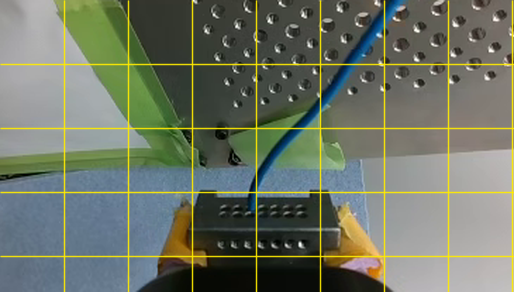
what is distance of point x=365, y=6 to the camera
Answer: Roughly 24.0cm.
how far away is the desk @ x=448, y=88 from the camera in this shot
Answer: Maybe 27.1cm.
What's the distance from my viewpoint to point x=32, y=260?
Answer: About 48.0cm.
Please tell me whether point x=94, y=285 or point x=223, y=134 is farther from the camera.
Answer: Point x=94, y=285 sits farther back.
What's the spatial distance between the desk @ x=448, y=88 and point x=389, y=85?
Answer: I get 3.6cm.
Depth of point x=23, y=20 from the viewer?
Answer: Somewhere near 27.9cm.
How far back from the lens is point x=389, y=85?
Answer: Looks like 27.6cm.
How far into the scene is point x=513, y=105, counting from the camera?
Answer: I'd say 27.4cm.
